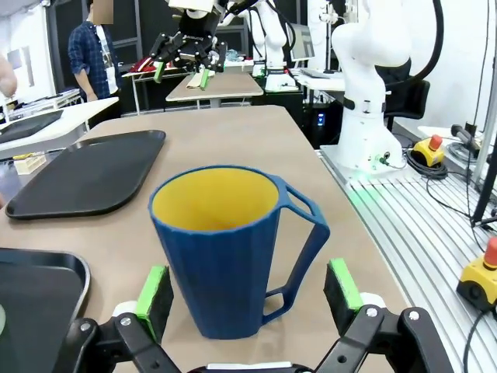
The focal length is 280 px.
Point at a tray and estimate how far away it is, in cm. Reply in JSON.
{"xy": [97, 175], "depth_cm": 46.2}
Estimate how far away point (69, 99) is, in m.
3.42
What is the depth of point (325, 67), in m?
3.00
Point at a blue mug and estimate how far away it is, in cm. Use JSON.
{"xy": [214, 214], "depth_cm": 19.4}
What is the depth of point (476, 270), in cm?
32.5
